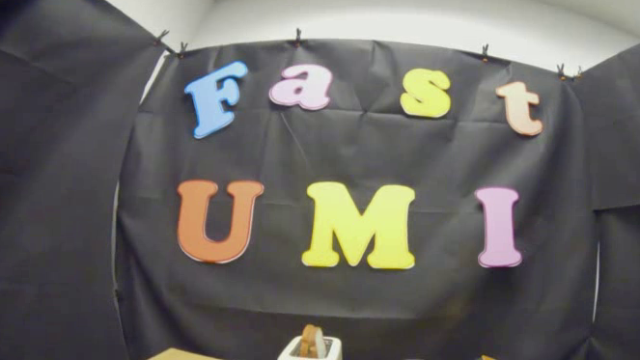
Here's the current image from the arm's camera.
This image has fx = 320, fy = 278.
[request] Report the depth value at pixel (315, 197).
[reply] 102.1 cm.
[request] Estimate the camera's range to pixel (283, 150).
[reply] 109.5 cm.
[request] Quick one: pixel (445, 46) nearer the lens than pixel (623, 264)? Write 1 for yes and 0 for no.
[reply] 0
